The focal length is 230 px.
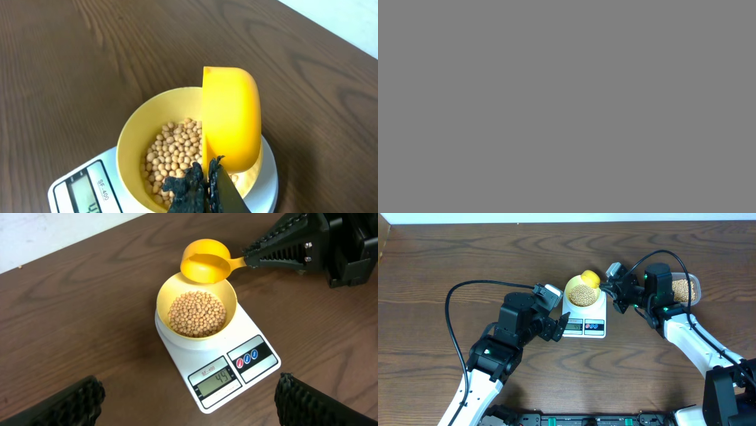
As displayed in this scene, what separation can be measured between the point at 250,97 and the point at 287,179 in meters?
0.180

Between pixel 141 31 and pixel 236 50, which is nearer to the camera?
pixel 236 50

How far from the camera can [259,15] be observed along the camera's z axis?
432 millimetres

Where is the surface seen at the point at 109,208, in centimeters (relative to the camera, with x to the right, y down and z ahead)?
(-7.6, 9.8, 22.5)

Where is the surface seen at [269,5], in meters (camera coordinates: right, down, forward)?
(0.161, -0.201, 0.450)

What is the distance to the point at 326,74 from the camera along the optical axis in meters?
0.338

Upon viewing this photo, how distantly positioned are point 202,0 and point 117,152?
39.2 cm

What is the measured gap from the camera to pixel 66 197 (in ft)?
0.781

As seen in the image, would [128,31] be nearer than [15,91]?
No

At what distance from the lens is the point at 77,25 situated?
0.438 meters

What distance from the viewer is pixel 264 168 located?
21.8cm

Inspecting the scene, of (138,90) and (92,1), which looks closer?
(138,90)

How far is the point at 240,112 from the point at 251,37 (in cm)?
32.3

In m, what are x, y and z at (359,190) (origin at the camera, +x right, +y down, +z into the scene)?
(0.184, 0.090, 0.239)

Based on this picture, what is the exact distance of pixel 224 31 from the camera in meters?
0.408

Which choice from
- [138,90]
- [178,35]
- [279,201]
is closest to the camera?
[279,201]

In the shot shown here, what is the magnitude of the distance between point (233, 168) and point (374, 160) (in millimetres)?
241

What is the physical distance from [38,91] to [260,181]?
33.0cm

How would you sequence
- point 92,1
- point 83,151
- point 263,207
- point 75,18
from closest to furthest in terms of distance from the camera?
point 263,207 → point 83,151 → point 75,18 → point 92,1

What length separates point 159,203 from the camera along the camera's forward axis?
0.196m

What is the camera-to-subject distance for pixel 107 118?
1.019 ft

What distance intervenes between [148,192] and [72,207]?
9.0cm

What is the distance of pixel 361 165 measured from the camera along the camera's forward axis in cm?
25.5
